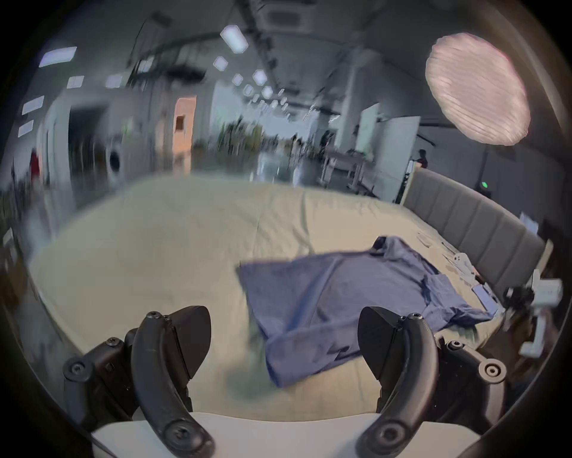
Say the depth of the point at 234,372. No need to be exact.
19 centimeters
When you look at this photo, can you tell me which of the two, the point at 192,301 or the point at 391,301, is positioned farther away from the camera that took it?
the point at 391,301
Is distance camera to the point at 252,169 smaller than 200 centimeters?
nope
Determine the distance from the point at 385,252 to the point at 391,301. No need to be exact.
21 centimeters
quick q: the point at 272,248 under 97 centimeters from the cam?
yep
